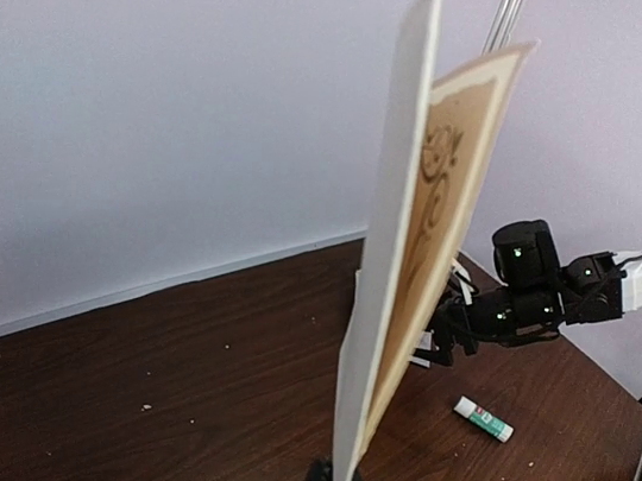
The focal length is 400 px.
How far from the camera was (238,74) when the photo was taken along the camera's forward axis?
0.49 meters

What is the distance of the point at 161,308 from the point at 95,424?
201mm

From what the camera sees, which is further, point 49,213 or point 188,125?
point 188,125

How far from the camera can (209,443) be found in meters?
0.38

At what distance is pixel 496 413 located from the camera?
0.51m

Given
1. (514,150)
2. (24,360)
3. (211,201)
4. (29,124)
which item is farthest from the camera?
(514,150)

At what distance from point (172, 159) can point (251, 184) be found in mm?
144

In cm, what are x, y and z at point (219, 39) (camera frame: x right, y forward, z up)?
(-12.5, 44.5, 24.9)

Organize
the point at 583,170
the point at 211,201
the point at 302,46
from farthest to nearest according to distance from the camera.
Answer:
the point at 583,170
the point at 211,201
the point at 302,46

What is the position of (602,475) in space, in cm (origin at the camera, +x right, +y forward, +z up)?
(43.2, 43.2, -35.3)

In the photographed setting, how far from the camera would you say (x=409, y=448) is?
435 millimetres

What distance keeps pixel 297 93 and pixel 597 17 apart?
63.9 cm

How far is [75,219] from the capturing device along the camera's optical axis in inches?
17.45

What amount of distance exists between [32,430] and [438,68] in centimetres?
87.2

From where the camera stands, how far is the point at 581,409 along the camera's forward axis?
1.807 ft

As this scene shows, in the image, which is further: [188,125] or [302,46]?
[302,46]

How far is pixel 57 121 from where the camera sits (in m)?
0.37

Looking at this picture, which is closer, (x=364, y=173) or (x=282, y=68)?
(x=282, y=68)

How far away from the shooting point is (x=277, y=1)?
460mm

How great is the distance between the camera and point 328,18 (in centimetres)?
52.1

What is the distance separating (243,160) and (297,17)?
0.22 metres

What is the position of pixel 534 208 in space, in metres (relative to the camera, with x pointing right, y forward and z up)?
(0.469, 0.797, 0.077)

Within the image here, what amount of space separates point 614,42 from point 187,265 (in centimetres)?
90.5
